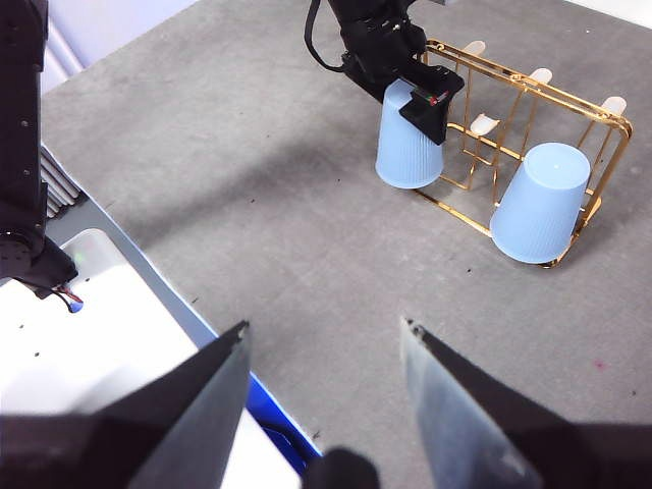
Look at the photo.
Query: Say how far the white tray @ (x=113, y=336) is from the surface at (x=494, y=332).
A) 31 cm
B) 43 cm
Result: B) 43 cm
Query: Say how far the surface at (x=7, y=175) is from the surface at (x=584, y=326).
A) 59 cm
B) 98 cm
C) 36 cm
Result: A) 59 cm
Query: Say how far the surface at (x=502, y=19) is from the surface at (x=310, y=435).
A) 41 cm
B) 71 cm
C) 126 cm
Result: B) 71 cm
Query: Say how far the surface at (x=482, y=125) is from the surface at (x=441, y=328).
A) 43 cm
B) 22 cm
Result: B) 22 cm
